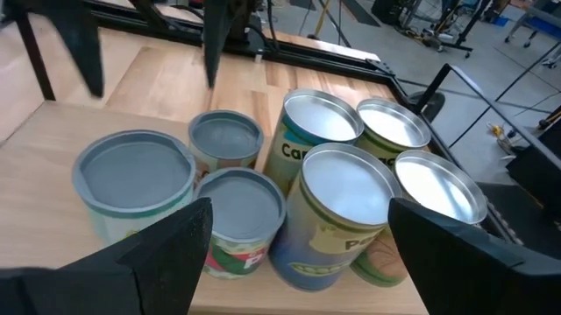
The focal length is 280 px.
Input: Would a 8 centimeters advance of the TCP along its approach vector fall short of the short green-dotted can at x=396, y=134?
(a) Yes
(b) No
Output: a
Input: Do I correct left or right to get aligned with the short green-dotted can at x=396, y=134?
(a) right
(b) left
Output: a
